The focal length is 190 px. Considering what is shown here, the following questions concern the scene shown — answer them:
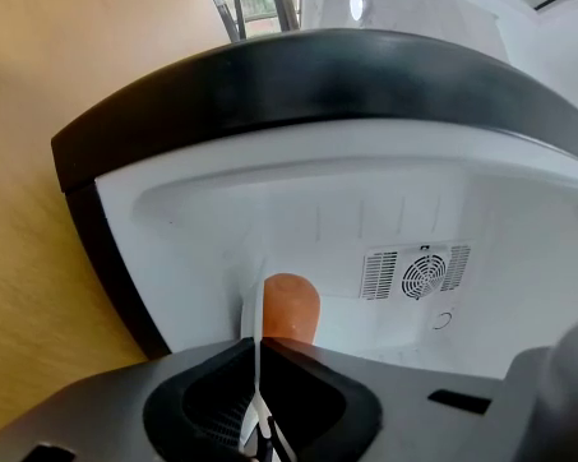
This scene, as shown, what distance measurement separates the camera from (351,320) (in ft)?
1.089

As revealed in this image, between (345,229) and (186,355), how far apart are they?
0.793 feet

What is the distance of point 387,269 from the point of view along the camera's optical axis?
295 mm

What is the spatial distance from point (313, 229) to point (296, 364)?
20.4cm

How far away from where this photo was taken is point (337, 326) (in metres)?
0.337

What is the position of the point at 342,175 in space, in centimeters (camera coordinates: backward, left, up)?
(-24.0, -6.8, 7.0)

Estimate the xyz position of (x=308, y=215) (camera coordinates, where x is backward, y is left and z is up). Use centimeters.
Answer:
(-25.9, -2.6, 2.1)

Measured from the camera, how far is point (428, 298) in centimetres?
31.6

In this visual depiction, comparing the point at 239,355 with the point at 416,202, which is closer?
the point at 239,355

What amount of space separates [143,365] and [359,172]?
271mm

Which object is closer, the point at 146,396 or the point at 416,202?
the point at 146,396

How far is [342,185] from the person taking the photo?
24.6 centimetres

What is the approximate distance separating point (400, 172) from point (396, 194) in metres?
0.029

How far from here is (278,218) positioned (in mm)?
255

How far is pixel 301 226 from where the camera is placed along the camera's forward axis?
26.4cm

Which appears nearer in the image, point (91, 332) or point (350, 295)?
point (91, 332)

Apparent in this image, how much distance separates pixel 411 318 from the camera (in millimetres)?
332
